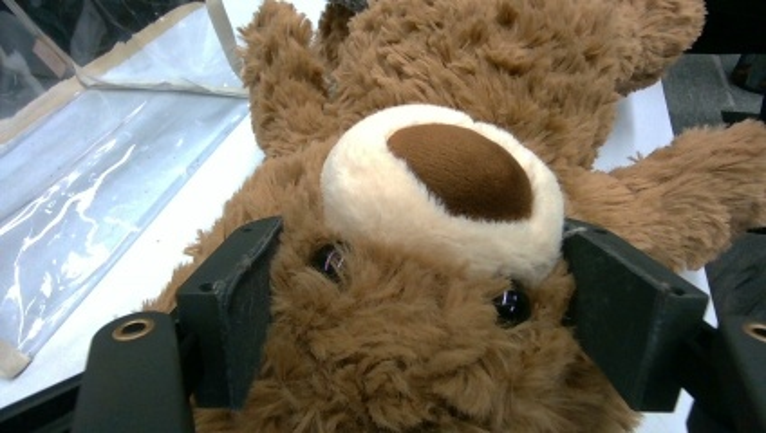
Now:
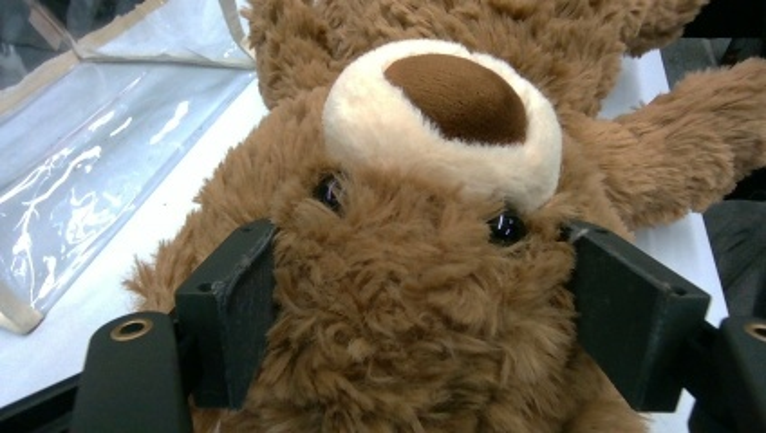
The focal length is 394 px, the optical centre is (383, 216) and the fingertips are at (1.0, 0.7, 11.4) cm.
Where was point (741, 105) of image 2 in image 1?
[738, 168]
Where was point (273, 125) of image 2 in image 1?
[268, 181]
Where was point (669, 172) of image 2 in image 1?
[665, 230]
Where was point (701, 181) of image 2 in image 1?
[697, 241]
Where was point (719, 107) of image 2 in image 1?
[716, 168]
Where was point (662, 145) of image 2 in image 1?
[658, 203]
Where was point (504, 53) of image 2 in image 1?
[501, 110]
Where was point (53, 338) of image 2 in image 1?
[40, 382]
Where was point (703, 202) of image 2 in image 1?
[699, 261]
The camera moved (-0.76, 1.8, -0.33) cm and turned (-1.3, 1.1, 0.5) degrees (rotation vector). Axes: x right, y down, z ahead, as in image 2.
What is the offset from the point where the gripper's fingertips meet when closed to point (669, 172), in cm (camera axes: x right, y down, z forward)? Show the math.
In image 1: (665, 230)
Lens distortion: small
Corrected for the turn = (665, 230) rotated by (1.3, -1.1, -0.5) degrees = (654, 219)
Parallax in y = 219 - 172 = 47 px
Pixels from centre = 219 - 216 = 3 px
Depth = (focal length * move down - pixels from centre * move ahead) / parallax = (394 * 1.8 - 3 * (-0.33)) / 47 = (709.2 - (-0.99)) / 47 = 710.19 / 47 = 15.1 cm
Right of the camera = (x - centre x) * depth / focal length = (669 - 383) * 15.1 / 394 = 11.0 cm
Down from the camera = (y - centre y) * depth / focal length = (172 - 216) * 15.1 / 394 = -1.7 cm
From the fingertips = (right, down, depth) - fingertips = (11.0, -1.7, 15.1) - (1.0, 0.7, 11.4) = (10.0, -2.4, 3.7) cm
Between the fingers? no
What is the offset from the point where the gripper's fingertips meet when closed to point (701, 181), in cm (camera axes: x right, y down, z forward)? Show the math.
In image 1: (697, 241)
Lens distortion: small
Corrected for the turn = (697, 241) rotated by (1.3, -1.1, -0.5) degrees = (685, 229)
Parallax in y = 229 - 181 = 48 px
Pixels from centre = 229 - 216 = 13 px
Depth = (focal length * move down - pixels from centre * move ahead) / parallax = (394 * 1.8 - 13 * (-0.33)) / 48 = (709.2 - (-4.29)) / 48 = 713.49 / 48 = 14.9 cm
Right of the camera: about 12.2 cm
Down from the camera: about -1.4 cm
From the fingertips = (right, down, depth) - fingertips = (12.2, -1.4, 14.9) - (1.0, 0.7, 11.4) = (11.2, -2.1, 3.5) cm
Between the fingers? no
